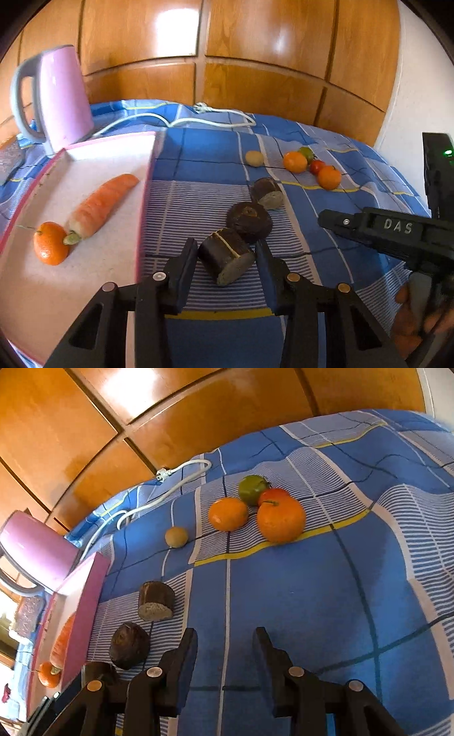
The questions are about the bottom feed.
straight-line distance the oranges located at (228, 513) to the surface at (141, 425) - 35.0 cm
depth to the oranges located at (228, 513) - 19.0 cm
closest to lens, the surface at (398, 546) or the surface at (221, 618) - the surface at (398, 546)
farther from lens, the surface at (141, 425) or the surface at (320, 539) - the surface at (141, 425)
